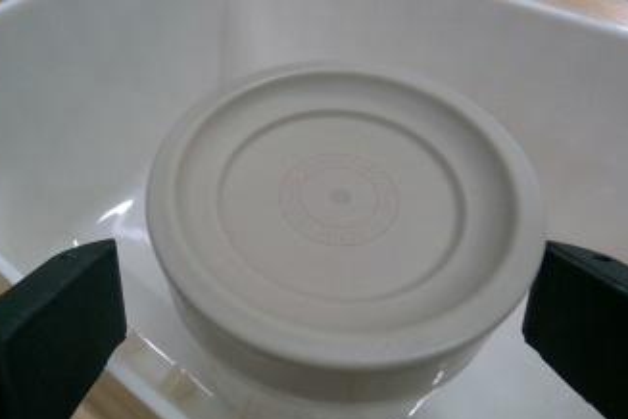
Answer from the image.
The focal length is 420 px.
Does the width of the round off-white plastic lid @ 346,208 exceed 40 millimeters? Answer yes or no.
Yes

